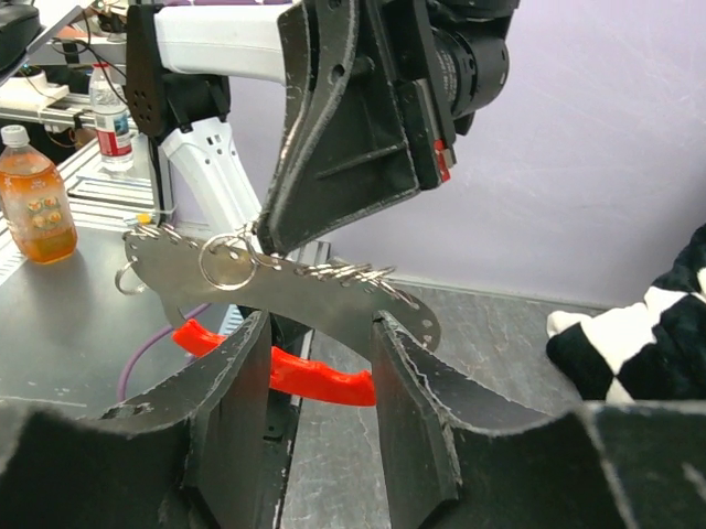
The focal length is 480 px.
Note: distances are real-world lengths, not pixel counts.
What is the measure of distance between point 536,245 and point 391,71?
69.5 centimetres

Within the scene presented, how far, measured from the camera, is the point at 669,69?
2.188 ft

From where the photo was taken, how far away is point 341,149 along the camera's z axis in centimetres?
21.1

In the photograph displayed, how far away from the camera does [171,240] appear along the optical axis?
7.76 inches

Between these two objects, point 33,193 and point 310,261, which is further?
point 310,261

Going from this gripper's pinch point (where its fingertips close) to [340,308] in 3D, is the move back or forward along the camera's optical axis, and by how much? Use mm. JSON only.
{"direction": "forward", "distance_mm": 32}

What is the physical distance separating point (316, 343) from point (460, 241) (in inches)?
13.23

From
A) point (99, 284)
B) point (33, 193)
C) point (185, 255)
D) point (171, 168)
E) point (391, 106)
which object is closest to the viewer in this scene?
point (185, 255)

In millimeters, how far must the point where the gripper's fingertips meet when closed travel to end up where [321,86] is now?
111

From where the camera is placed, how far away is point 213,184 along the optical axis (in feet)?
1.587

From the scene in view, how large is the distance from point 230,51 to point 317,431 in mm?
411

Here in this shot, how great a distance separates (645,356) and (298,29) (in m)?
0.523

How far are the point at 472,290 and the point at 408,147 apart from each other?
2.083 feet

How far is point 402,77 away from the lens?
0.733 ft

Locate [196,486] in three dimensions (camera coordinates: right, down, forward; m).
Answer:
(-0.020, 0.029, 0.060)

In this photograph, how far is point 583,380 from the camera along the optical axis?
632mm

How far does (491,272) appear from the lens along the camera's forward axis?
34.70 inches

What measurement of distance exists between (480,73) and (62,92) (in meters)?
1.253

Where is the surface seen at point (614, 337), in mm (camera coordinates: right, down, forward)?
(319, 90, 598)

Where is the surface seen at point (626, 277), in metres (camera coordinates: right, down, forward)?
(0.480, 0.023, 0.865)

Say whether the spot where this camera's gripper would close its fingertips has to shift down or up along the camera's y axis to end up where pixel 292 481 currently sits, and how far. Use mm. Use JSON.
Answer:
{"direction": "down", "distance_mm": 213}

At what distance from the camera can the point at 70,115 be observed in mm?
1099

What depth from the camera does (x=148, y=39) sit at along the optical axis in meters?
0.420

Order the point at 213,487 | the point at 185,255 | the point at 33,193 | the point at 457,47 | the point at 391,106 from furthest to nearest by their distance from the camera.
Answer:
1. the point at 33,193
2. the point at 457,47
3. the point at 391,106
4. the point at 185,255
5. the point at 213,487

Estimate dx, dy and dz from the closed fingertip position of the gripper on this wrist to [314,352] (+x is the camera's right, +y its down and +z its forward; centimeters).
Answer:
(-4.3, 10.4, 50.6)

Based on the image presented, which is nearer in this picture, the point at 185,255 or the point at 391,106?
the point at 185,255

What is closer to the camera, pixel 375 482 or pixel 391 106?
pixel 391 106
